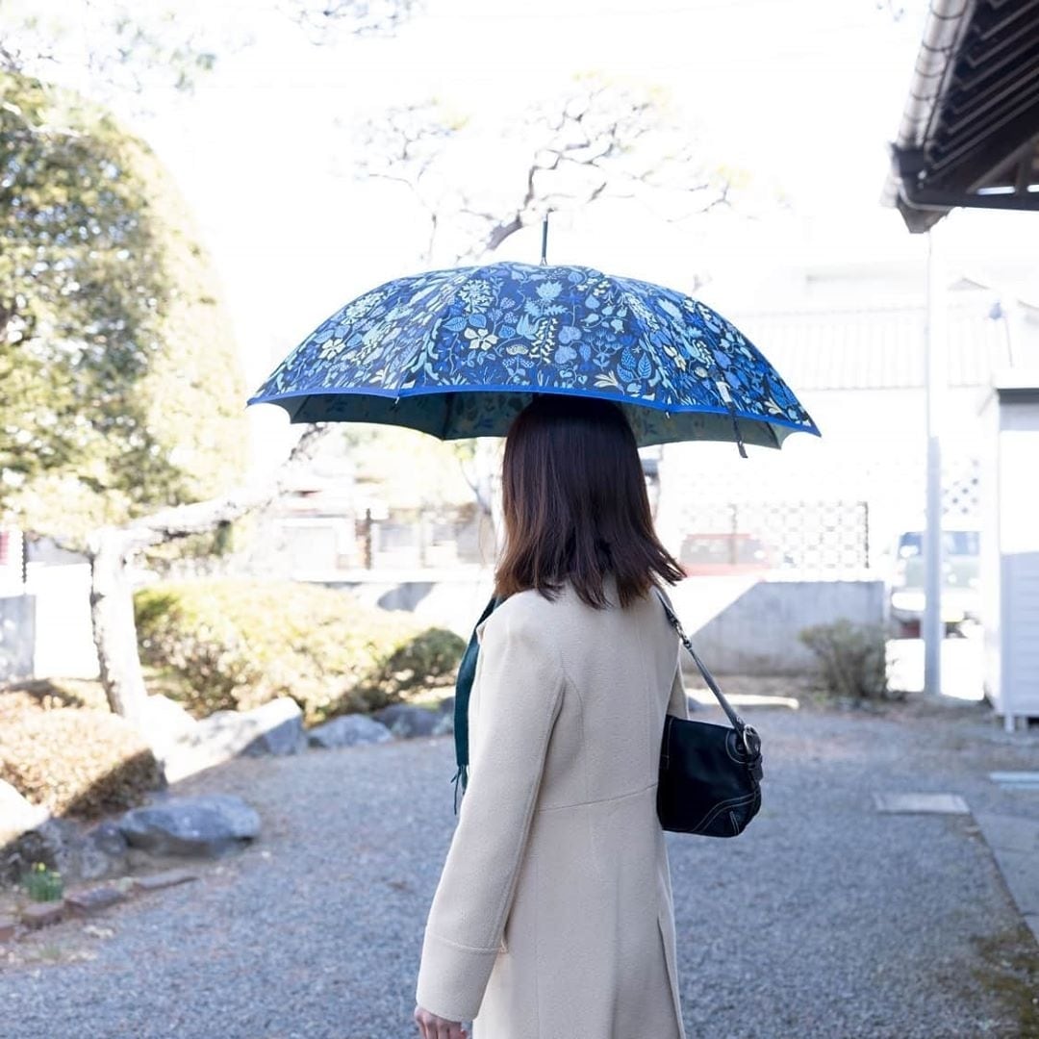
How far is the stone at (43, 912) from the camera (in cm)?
517.2
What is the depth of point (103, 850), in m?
5.93
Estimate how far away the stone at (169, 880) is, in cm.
577.3
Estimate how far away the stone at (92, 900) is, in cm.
535.9
